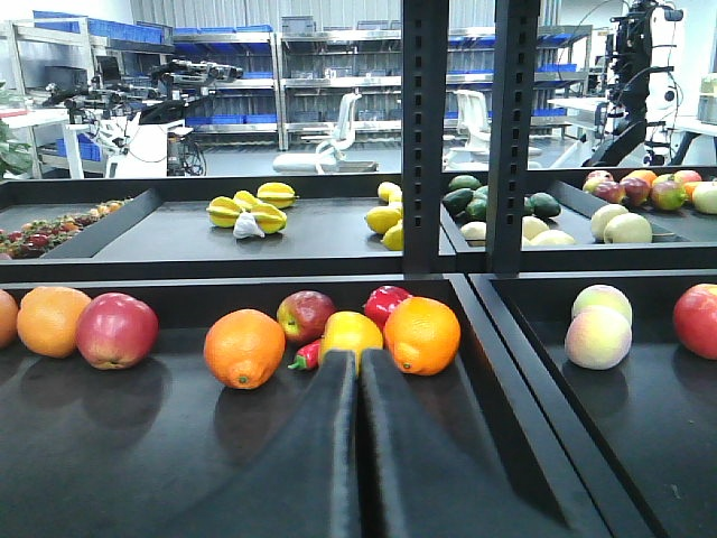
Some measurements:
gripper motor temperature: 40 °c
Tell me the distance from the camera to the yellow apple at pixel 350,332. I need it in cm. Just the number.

64.7

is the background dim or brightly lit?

the background is brightly lit, almost washed out in places.

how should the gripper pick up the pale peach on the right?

gently around its sides, with a light squeeze

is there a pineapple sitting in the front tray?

no, there isn't one

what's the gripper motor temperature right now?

40 °c

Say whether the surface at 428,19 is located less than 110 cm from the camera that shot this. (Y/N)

Y

